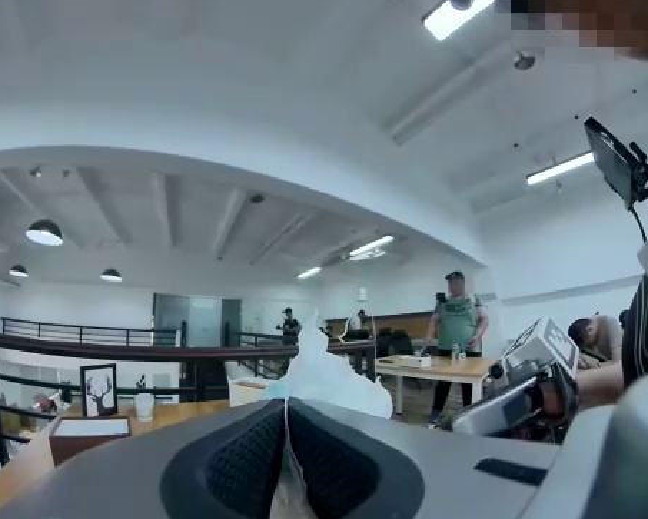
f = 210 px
Distance, the point at column 425, row 216 to the point at column 119, row 208 (feet)? Answer in JSON. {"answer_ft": 19.1}
I need the depth offset of the point at column 119, row 208 relative to the point at column 404, row 172, please. In feet, please. Answer in JSON. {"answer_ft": 2.2}
Taking depth into account, what's the distance between the point at column 459, row 335 and the point at column 352, row 96 (feet)? Answer in JSON. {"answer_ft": 9.6}
The point at column 183, row 202: how much farther than the point at column 459, row 335 (feet)? Answer in JSON. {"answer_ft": 6.1}
